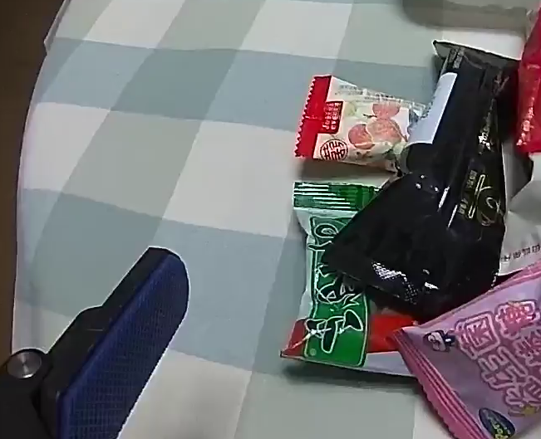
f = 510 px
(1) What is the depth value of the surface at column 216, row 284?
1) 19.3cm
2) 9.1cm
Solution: 1
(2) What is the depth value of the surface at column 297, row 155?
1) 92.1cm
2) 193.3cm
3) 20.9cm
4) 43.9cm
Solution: 3
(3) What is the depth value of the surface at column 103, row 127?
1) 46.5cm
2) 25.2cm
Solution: 2
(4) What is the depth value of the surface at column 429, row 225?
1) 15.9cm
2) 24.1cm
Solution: 1
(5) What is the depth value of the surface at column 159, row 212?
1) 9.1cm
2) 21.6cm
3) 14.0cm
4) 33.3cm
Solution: 2
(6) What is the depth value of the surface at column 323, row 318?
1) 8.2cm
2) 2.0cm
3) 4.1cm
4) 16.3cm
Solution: 4
